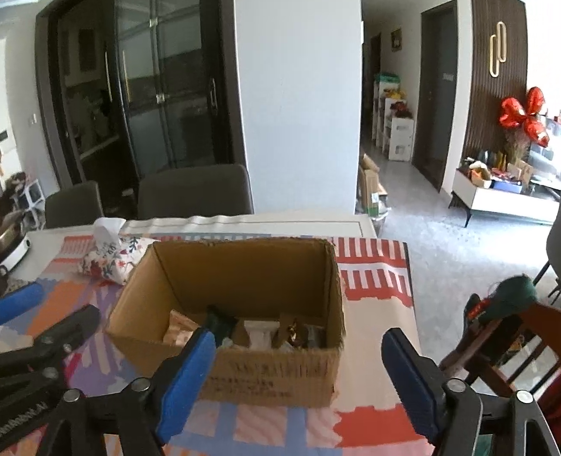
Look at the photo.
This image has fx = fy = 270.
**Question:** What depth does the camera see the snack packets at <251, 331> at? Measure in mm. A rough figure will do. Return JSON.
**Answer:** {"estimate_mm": 342}

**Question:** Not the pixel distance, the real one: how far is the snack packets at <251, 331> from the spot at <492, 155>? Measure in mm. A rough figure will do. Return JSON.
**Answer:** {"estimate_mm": 2494}

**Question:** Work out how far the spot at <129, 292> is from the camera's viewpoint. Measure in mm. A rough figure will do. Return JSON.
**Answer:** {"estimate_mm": 263}

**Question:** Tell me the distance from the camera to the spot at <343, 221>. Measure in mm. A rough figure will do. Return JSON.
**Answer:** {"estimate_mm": 632}

